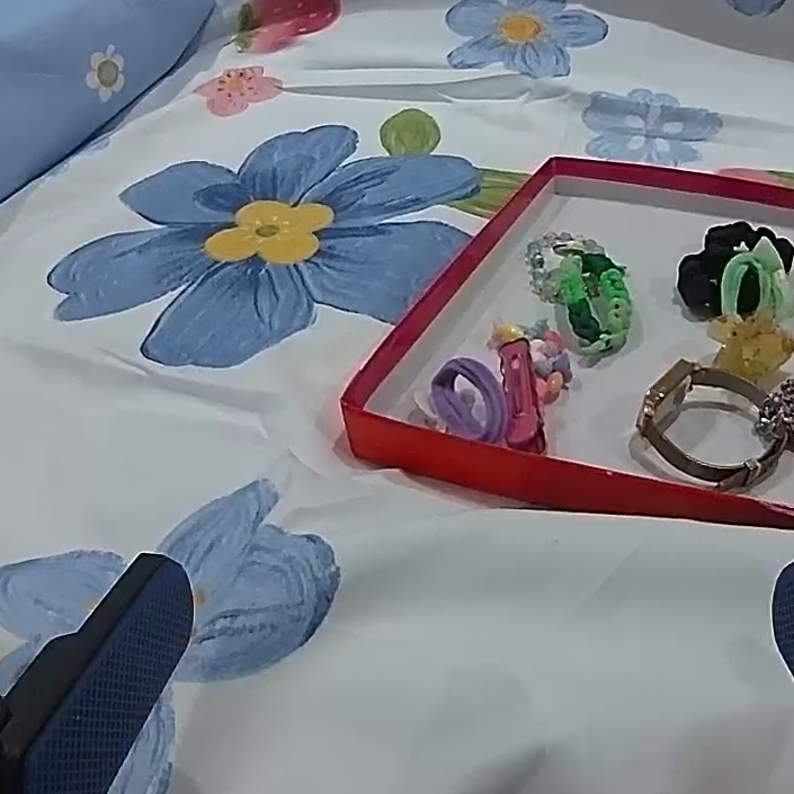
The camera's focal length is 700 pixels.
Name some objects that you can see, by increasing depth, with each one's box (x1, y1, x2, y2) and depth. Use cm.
1. brown wristwatch: [635, 359, 788, 491], 27.2 cm
2. purple hair tie: [430, 358, 508, 443], 28.6 cm
3. black scrunchie: [677, 222, 794, 319], 35.4 cm
4. green hair tie: [544, 249, 632, 358], 35.9 cm

